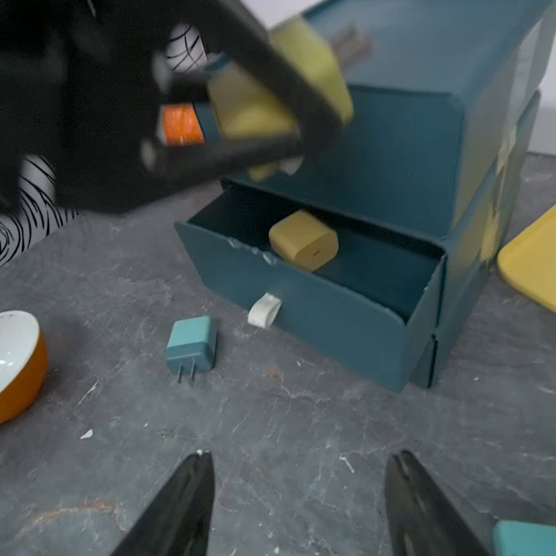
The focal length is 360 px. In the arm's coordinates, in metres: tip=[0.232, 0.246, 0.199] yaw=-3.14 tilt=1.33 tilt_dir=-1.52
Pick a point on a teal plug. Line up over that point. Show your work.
Teal plug: at (191, 341)
Where the gripper would land: below the image
Error right in the image ≈ -0.138 m
Error up in the image ≈ 0.175 m
Image right, in the arm's axes = (cos(yaw), sin(yaw)) = (cos(-3.14), sin(-3.14)) = (-1.000, -0.002)
Image up, in the arm's axes = (-sin(yaw), cos(yaw)) = (0.002, -1.000)
Move = error right × image right + error up × image up = -0.138 × (-1.000, -0.002) + 0.175 × (0.002, -1.000) = (0.138, -0.175) m
Target = tip + move = (0.232, 0.246) + (0.138, -0.175) = (0.370, 0.071) m
Length of the move = √(0.138² + (-0.175)²) = 0.223 m
Already lined up (within 0.02 m)? 0.223 ≥ 0.02, so no
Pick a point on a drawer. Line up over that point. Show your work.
Drawer: at (361, 309)
Where the gripper would land: below the image
Error right in the image ≈ 0.022 m
Error up in the image ≈ 0.090 m
Image right, in the arm's axes = (cos(yaw), sin(yaw)) = (cos(-3.14), sin(-3.14)) = (-1.000, -0.002)
Image up, in the arm's axes = (-sin(yaw), cos(yaw)) = (0.002, -1.000)
Move = error right × image right + error up × image up = 0.022 × (-1.000, -0.002) + 0.090 × (0.002, -1.000) = (-0.022, -0.090) m
Target = tip + move = (0.232, 0.246) + (-0.022, -0.090) = (0.210, 0.156) m
Length of the move = √((-0.022)² + (-0.090)²) = 0.093 m
Already lined up (within 0.02 m)? 0.093 ≥ 0.02, so no
